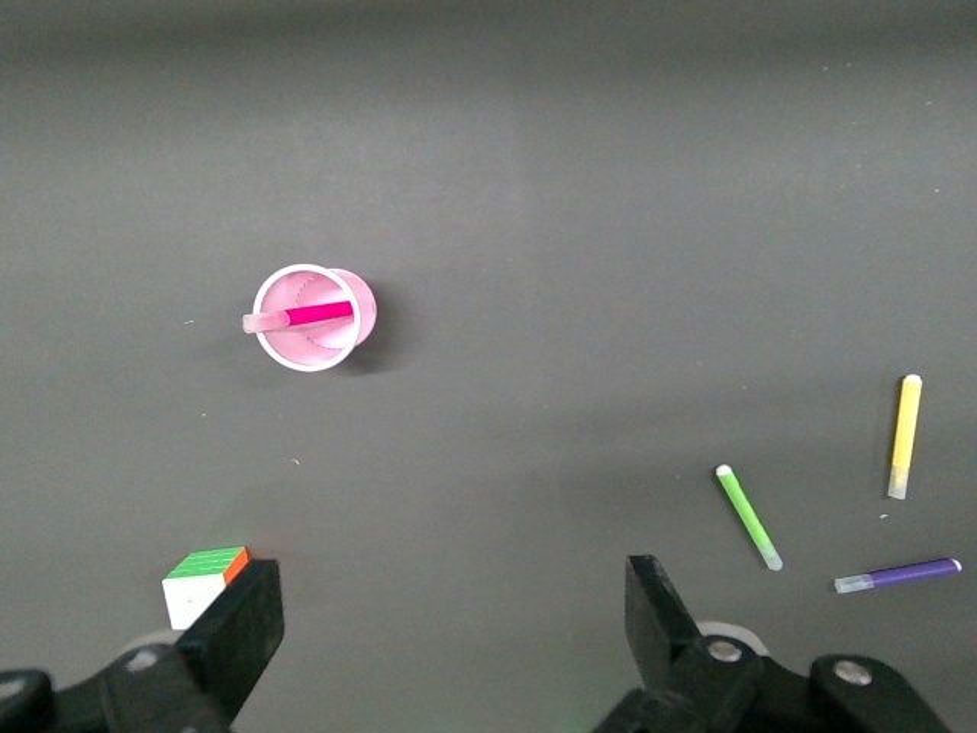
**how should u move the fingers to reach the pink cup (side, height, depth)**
6.5 inches left, 2.0 inches up and 16.3 inches forward to get there.

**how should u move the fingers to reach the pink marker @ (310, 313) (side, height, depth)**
6.0 inches left, 3.3 inches up and 14.4 inches forward to get there.

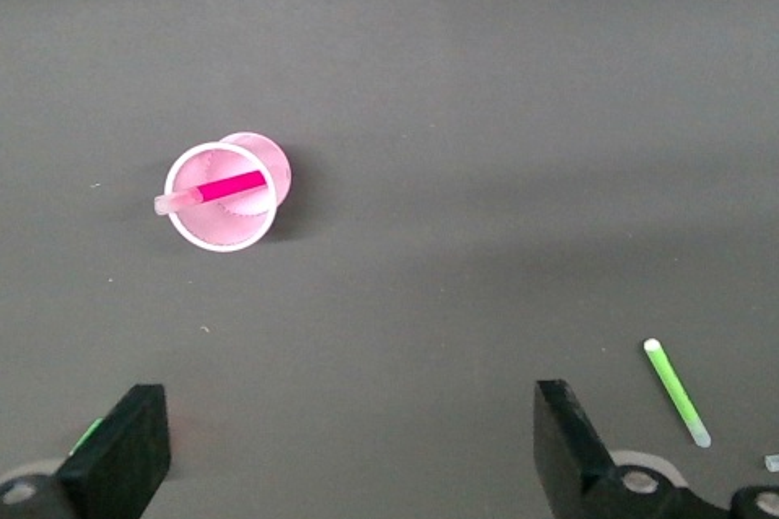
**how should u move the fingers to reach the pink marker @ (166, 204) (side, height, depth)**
6.7 inches left, 0.7 inches up and 13.3 inches forward to get there.

